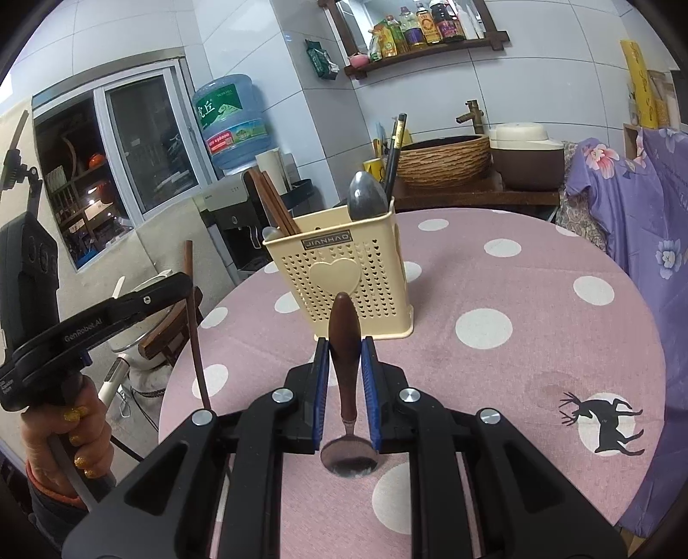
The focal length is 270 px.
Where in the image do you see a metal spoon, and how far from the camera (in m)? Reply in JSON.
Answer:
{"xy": [344, 344], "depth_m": 0.118}

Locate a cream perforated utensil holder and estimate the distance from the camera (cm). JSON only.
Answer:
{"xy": [344, 275], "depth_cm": 27.9}

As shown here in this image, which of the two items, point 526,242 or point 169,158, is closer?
point 526,242

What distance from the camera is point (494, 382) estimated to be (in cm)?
21.3

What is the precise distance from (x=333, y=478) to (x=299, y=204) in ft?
3.251

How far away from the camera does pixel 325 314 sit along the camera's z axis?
0.326 m

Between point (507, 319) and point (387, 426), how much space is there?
0.909 feet

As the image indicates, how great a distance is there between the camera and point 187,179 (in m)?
1.002

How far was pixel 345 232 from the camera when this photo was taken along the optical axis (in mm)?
250

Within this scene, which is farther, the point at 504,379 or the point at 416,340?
the point at 416,340

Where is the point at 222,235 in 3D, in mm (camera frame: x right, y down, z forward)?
(-543, -188, 1079)

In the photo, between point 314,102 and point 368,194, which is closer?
point 368,194

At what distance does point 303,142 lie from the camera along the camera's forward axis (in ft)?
3.117

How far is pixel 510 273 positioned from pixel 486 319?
4.29 inches

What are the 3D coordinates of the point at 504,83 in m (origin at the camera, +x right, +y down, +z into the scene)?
(0.664, -0.806, 0.719)

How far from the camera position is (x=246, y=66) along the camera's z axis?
0.820 meters

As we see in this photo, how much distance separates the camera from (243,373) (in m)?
0.336

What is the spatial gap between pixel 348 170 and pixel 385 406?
3.630 ft

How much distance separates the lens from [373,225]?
23.9cm
